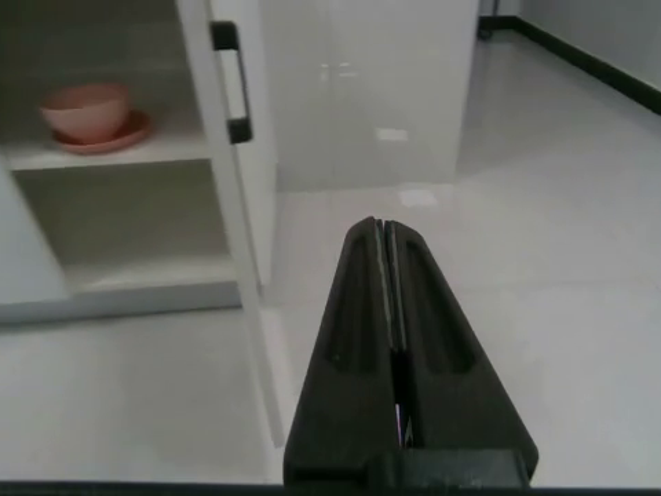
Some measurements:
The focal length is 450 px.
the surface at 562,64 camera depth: 224 cm
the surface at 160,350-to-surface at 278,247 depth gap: 25 cm
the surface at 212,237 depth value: 106 cm
